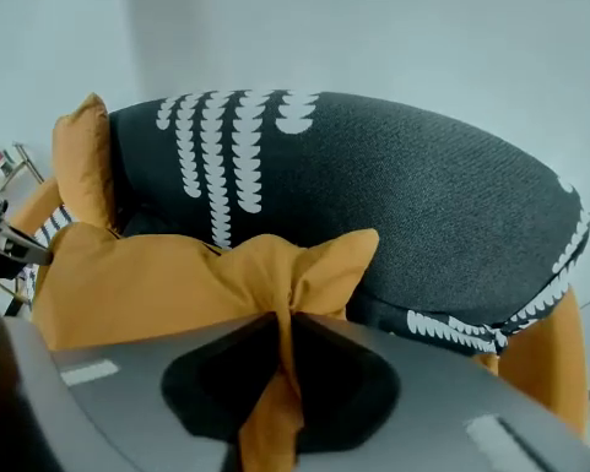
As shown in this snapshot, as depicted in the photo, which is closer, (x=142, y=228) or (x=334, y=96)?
(x=334, y=96)

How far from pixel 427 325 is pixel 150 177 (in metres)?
0.641

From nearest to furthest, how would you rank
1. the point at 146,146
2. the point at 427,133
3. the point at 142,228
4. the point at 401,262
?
the point at 427,133, the point at 401,262, the point at 146,146, the point at 142,228

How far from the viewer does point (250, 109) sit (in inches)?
8.22

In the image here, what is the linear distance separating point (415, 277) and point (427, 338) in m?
0.118

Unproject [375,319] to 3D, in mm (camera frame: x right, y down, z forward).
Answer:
(135, 140, 284)

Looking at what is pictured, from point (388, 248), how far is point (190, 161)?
345 millimetres

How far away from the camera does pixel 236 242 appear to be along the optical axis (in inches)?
13.39

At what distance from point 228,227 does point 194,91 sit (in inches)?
10.38

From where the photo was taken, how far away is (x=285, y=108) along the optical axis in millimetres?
196

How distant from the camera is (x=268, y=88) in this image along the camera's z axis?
22.0 centimetres

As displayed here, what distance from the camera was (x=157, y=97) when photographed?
0.925 feet

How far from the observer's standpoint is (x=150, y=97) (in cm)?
28.8

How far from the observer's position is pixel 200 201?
12.73 inches

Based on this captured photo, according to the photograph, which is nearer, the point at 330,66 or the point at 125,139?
the point at 330,66

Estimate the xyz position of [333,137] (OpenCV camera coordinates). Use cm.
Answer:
(4.4, -11.1, 19.2)

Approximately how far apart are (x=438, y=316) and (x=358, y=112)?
0.344 m

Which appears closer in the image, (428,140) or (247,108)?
(428,140)

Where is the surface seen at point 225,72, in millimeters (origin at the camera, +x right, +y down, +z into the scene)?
(-108, -254, 216)

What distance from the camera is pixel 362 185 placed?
0.207m

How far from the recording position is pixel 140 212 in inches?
17.47

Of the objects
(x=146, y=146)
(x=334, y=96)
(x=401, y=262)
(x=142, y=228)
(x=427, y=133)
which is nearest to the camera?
(x=427, y=133)

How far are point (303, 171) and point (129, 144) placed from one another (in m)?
0.449
